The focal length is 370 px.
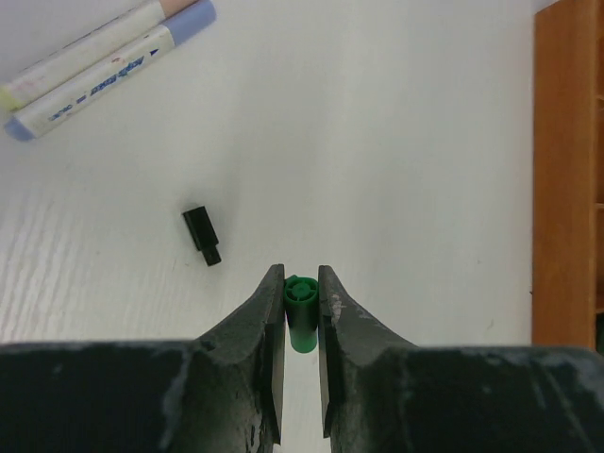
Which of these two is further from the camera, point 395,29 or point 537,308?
point 537,308

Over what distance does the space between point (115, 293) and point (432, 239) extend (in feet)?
0.714

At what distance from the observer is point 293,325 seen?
0.134 m

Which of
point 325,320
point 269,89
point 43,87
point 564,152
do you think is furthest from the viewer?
point 564,152

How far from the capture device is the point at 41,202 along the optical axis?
0.593 ft

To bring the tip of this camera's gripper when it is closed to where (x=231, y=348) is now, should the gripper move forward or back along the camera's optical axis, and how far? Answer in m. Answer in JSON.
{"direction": "back", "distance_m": 0.077}

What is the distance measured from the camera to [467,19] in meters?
0.293

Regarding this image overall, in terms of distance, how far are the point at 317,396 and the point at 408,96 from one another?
0.221m

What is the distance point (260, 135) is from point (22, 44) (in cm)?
12.4

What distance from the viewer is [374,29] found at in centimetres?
25.7

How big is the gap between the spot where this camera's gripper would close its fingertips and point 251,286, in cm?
8.4

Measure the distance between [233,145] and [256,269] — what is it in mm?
76

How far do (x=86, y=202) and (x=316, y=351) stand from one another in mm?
163

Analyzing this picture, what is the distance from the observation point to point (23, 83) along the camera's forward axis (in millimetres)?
169

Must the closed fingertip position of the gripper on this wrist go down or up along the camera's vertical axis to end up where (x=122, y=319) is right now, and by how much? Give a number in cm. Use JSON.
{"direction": "down", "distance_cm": 3.1}

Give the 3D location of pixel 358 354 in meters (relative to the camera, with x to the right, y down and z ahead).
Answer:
(0.009, 0.023, 0.067)

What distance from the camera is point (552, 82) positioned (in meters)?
0.308

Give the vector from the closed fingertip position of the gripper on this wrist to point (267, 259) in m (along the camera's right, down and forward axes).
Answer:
(-0.022, 0.001, 0.079)

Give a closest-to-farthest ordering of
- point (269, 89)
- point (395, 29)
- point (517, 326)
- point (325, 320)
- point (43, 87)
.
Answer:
point (325, 320), point (43, 87), point (269, 89), point (395, 29), point (517, 326)

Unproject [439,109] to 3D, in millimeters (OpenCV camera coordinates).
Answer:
(101, -90, 282)

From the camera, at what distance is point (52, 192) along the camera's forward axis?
18.3cm

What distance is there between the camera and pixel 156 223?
0.203 metres

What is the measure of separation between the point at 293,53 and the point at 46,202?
164 millimetres

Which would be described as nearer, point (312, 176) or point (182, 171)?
point (182, 171)

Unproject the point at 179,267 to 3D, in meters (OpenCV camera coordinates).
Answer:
(-0.072, 0.024, 0.208)

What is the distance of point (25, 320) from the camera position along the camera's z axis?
17.9 centimetres
